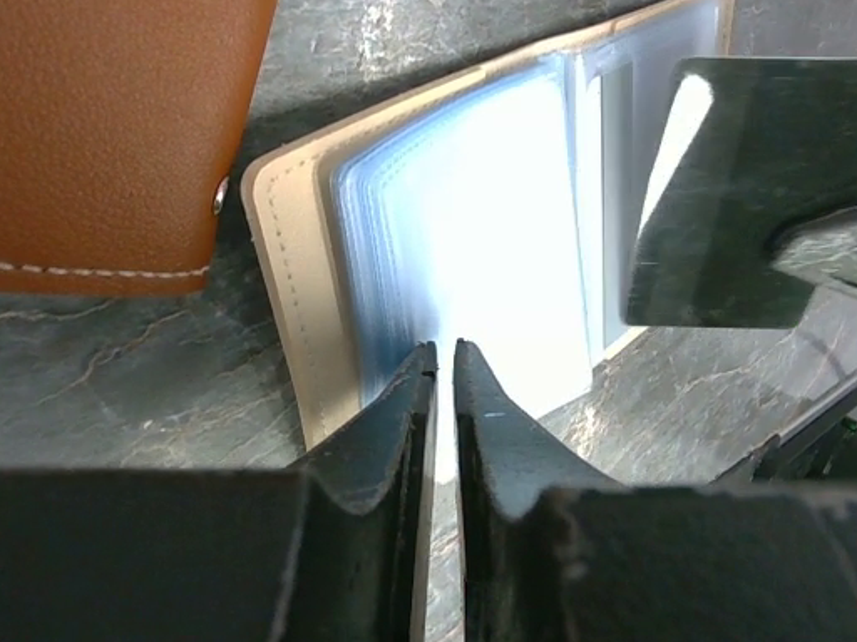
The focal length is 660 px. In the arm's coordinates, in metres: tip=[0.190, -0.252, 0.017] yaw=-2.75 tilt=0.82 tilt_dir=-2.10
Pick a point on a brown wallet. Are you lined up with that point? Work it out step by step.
Brown wallet: at (89, 10)
Where the gripper would land if lowered vertically: (441, 362)
Offset right in the image ≈ -0.061 m
Offset up in the image ≈ 0.076 m
Image right, in the arm's axes = (cos(yaw), sin(yaw)) = (cos(-2.75), sin(-2.75)) = (-0.924, -0.382)
Image up, in the arm's axes = (-sin(yaw), cos(yaw)) = (0.382, -0.924)
Move = offset right × image right + offset up × image up = -0.061 × (-0.924, -0.382) + 0.076 × (0.382, -0.924) = (0.085, -0.047) m
Target = tip + move = (0.190, -0.252) + (0.085, -0.047) = (0.275, -0.299) m
Length of the move = √(0.085² + (-0.047)²) = 0.097 m
Lined up (within 0.02 m)? 0.097 ≥ 0.02, so no
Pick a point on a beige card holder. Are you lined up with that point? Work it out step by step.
Beige card holder: at (285, 199)
Where the gripper would land if lowered vertically: (441, 362)
Offset right in the image ≈ -0.033 m
Offset up in the image ≈ 0.044 m
Image right, in the arm's axes = (cos(yaw), sin(yaw)) = (cos(-2.75), sin(-2.75)) = (-0.924, -0.382)
Image up, in the arm's axes = (-sin(yaw), cos(yaw)) = (0.382, -0.924)
Move = offset right × image right + offset up × image up = -0.033 × (-0.924, -0.382) + 0.044 × (0.382, -0.924) = (0.047, -0.028) m
Target = tip + move = (0.190, -0.252) + (0.047, -0.028) = (0.237, -0.280) m
Length of the move = √(0.047² + (-0.028)²) = 0.055 m
Lined up (within 0.02 m)? 0.055 ≥ 0.02, so no
